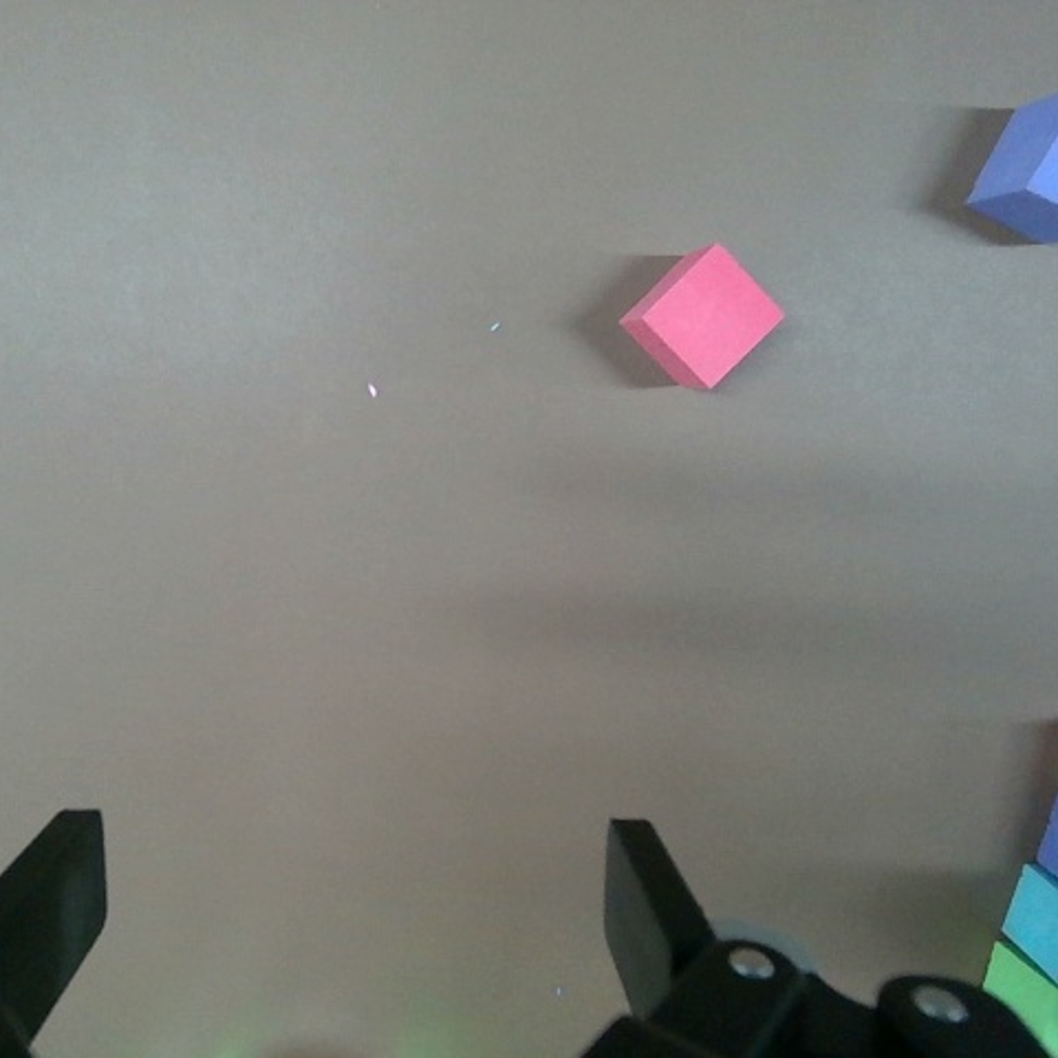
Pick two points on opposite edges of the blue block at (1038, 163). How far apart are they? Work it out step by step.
Real size: about 8.1 cm
Edge pixels: (1038, 100), (1038, 241)
Size in the image = 241 - 100 = 141 px
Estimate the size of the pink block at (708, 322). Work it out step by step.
Real size: about 6.6 cm
Edge pixels: (663, 277), (741, 355)
Size in the image = sqrt((741 - 663)^2 + (355 - 277)^2) = 110 px
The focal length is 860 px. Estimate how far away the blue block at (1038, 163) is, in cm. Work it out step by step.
Depth = focal length * real size / size in the image = 860 * 8.1 / 141 = 49.4 cm
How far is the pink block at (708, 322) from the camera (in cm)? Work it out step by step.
Depth = focal length * real size / size in the image = 860 * 6.6 / 110 = 51.6 cm
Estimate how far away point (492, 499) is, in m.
0.58
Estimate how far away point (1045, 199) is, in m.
0.48
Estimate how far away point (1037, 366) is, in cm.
55.7
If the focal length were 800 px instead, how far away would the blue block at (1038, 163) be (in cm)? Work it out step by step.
Depth = focal length * real size / size in the image = 800 * 8.1 / 141 = 46.0 cm
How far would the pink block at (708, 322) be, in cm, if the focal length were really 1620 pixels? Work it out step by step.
Depth = focal length * real size / size in the image = 1620 * 6.6 / 110 = 97.2 cm
